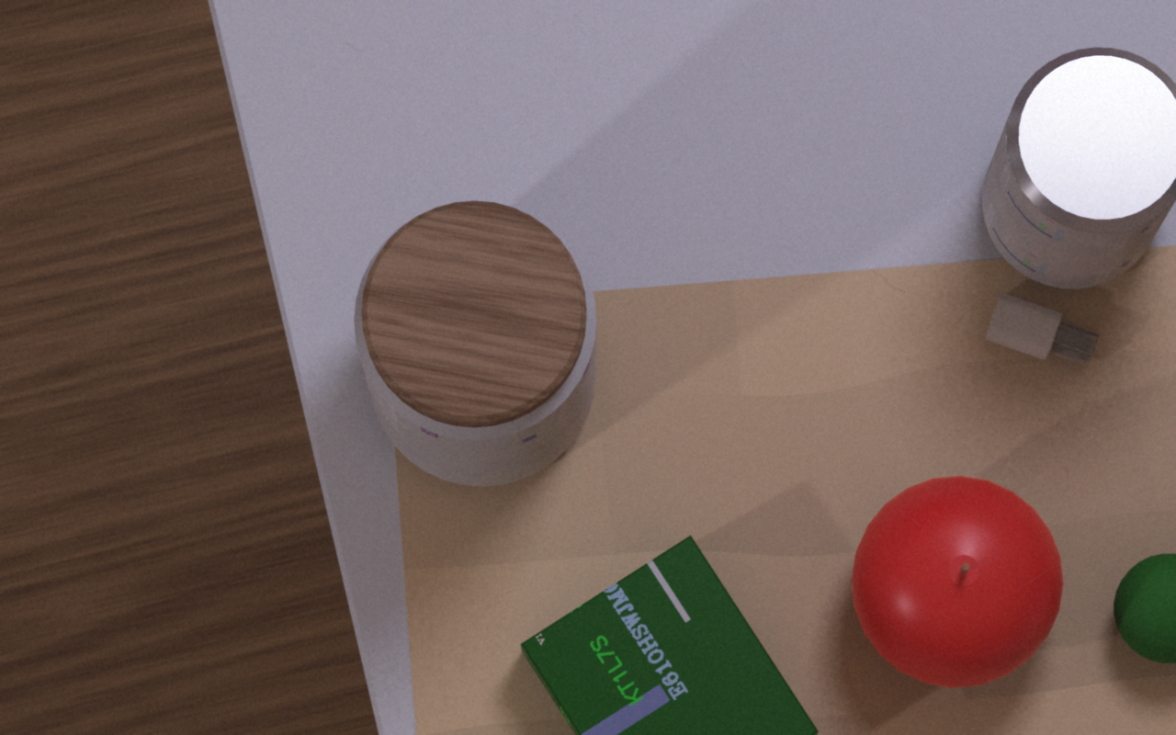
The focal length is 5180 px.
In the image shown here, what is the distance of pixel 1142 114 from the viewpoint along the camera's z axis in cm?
180.2

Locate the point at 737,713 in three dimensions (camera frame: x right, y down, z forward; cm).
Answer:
(5.4, 12.4, 186.2)

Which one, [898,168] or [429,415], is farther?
[898,168]

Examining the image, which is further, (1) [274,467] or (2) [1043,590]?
(1) [274,467]

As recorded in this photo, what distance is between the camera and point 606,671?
1.86 metres

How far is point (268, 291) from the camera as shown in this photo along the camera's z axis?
8.848 feet

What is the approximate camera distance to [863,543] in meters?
1.86

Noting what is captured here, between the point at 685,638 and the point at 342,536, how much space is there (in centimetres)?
13.6

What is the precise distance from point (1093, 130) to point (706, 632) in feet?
0.76

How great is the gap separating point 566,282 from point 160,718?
0.94m

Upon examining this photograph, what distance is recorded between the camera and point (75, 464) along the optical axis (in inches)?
105.61

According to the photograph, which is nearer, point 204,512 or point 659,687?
point 659,687

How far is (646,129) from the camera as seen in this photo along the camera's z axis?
75.85 inches

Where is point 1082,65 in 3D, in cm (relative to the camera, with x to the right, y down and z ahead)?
(17.2, -10.5, 180.5)

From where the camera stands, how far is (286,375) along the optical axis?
2.69 m

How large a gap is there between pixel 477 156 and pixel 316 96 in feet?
0.21

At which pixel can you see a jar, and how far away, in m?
[478,342], 1.767 m

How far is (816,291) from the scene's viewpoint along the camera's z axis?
75.44 inches
